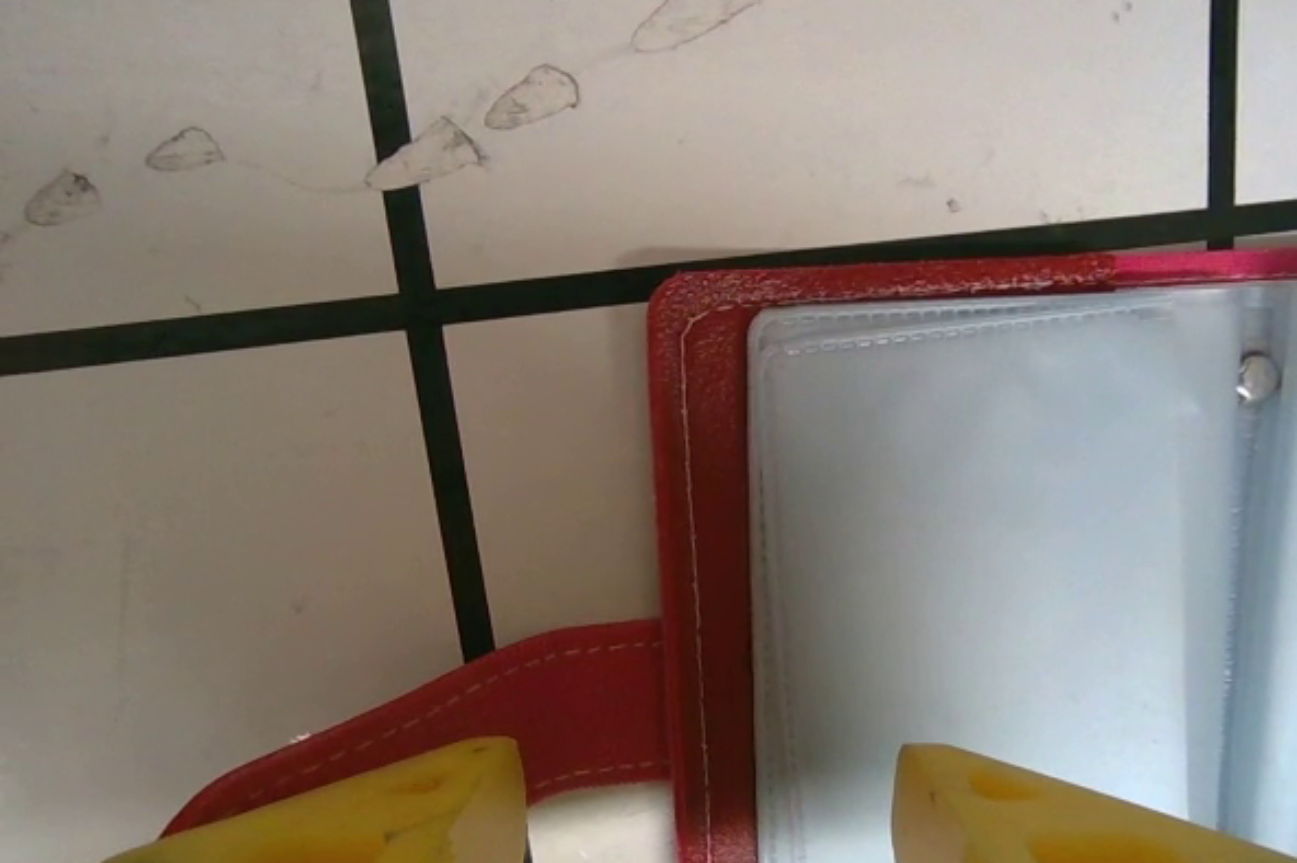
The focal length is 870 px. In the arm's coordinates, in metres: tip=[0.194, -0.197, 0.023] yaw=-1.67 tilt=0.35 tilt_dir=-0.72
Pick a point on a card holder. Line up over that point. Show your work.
Card holder: pixel (1074, 561)
Going straight down, the gripper lands at: (687, 726)
Error right in the image: about 0.051 m
Error up in the image: about 0.019 m
Image right, in the arm's axes = (cos(yaw), sin(yaw)) = (cos(-1.67), sin(-1.67)) = (-0.099, -0.995)
Image up, in the arm's axes = (-sin(yaw), cos(yaw)) = (0.995, -0.099)
Move = error right * image right + error up * image up = 0.051 * (-0.099, -0.995) + 0.019 * (0.995, -0.099) = (0.014, -0.053) m
New position = tip + move = (0.194, -0.197) + (0.014, -0.053) = (0.208, -0.250) m
Length of the move = sqrt(0.014^2 + (-0.053)^2) = 0.055 m
Lined up before the move (within 0.02 m)? 0.055 >= 0.02, so no
